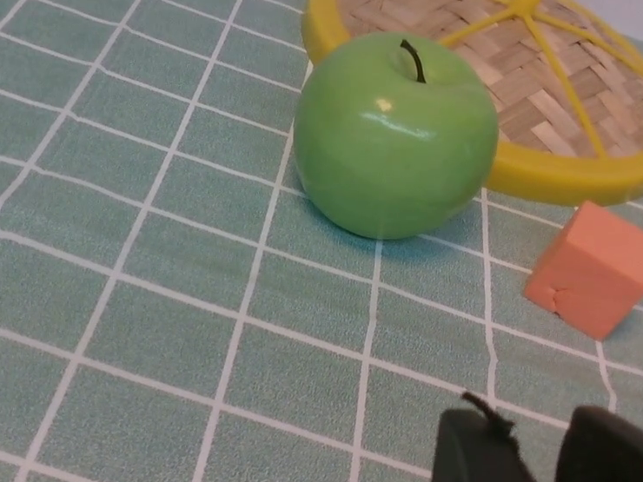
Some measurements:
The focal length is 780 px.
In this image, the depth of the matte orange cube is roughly 30.6 centimeters.
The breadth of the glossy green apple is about 7.8 centimeters.
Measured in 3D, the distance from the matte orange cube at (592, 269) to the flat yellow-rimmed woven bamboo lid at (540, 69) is 14.3 centimeters.
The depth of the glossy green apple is 28.4 centimeters.
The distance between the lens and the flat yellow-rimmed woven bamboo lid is 40.4 centimeters.
